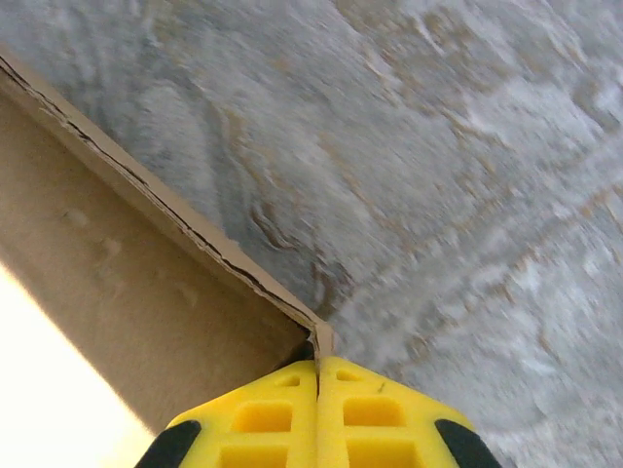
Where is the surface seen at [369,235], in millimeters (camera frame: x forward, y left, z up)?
(187, -28, 0)

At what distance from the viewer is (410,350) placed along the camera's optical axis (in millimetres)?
182

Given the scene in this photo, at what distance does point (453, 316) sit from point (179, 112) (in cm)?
18.1

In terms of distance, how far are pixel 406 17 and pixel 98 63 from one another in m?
0.182

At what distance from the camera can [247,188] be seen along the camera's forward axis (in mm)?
204

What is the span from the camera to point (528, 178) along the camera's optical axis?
0.551ft

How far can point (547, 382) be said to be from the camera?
166 millimetres

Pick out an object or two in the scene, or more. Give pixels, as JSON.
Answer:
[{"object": "box", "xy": [108, 283]}]

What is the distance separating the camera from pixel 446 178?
6.98 inches

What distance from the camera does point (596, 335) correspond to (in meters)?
0.161

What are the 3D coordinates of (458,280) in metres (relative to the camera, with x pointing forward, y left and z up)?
(0.176, -0.067, -0.021)

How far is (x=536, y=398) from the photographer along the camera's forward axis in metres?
0.167

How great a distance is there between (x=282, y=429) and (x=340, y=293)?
121 millimetres

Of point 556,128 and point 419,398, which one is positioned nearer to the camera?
point 419,398

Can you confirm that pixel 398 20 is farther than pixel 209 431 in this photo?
Yes

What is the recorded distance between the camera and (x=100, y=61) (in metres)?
0.230

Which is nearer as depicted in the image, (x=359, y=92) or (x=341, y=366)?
(x=341, y=366)

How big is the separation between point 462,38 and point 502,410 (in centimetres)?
17.2
